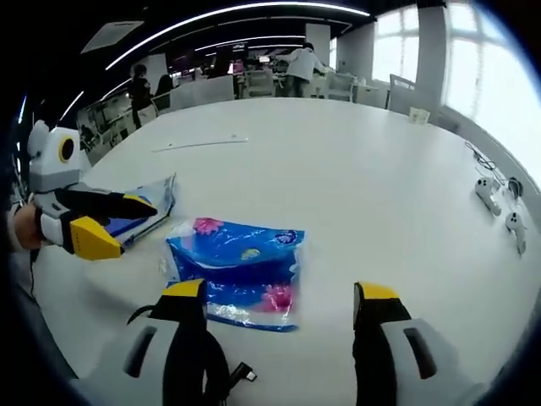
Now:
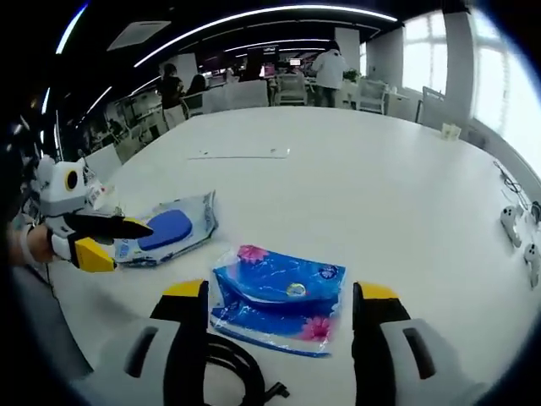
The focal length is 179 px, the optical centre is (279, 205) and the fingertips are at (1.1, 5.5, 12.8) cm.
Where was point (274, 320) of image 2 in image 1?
[231, 290]
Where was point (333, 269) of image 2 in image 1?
[291, 233]
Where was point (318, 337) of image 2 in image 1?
[281, 308]
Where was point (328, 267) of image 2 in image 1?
[286, 232]
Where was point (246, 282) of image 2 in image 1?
[200, 252]
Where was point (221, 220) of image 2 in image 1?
[180, 199]
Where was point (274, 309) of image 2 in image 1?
[230, 278]
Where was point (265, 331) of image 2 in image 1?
[223, 303]
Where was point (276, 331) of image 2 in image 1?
[234, 302]
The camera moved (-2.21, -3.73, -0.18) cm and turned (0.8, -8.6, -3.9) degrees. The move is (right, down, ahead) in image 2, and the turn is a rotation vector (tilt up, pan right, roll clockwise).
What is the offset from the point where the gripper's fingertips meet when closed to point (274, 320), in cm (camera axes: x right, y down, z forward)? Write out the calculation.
Same point in image 1: (231, 290)
Lens distortion: too large to triangulate
Depth by eye ≈ 15.1 cm
Right of the camera ≈ -0.5 cm
Down from the camera ≈ 11.4 cm
From the fingertips = (right, down, depth) - fingertips = (-0.5, 11.4, 15.1) - (1.1, 5.5, 12.8) = (-1.6, 5.9, 2.3) cm
Would the fingertips close on that exact spot? no
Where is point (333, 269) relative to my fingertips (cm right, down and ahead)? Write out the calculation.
Same point in image 1: (291, 233)
Lens distortion: too large to triangulate
Depth by eye ≈ 18.6 cm
Right of the camera ≈ 6.1 cm
Down from the camera ≈ 7.2 cm
From the fingertips = (right, down, depth) - fingertips = (6.1, 7.2, 18.6) - (1.1, 5.5, 12.8) = (5.0, 1.7, 5.8) cm
Would the fingertips close on that exact spot? no
